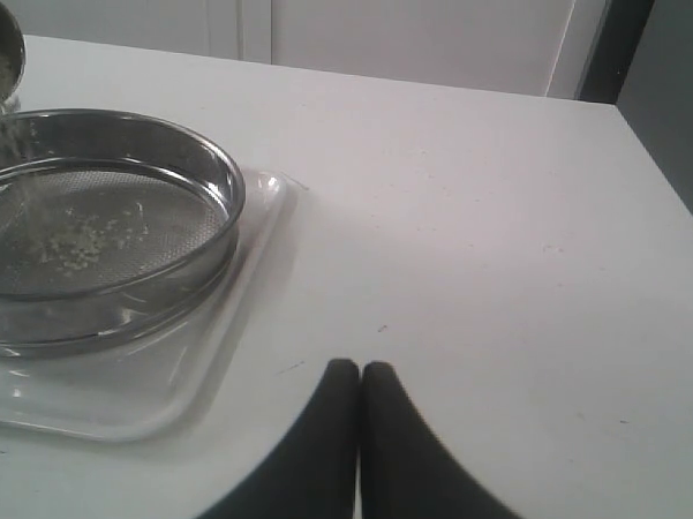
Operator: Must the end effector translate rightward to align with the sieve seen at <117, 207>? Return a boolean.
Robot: false
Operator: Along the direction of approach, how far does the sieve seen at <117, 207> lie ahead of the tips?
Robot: 297 millimeters
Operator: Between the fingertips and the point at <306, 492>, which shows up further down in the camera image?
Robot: the point at <306, 492>
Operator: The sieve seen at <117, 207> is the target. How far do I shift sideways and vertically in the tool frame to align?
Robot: left: 171 millimeters, then down: 40 millimeters
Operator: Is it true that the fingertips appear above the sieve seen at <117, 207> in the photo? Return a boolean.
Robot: false
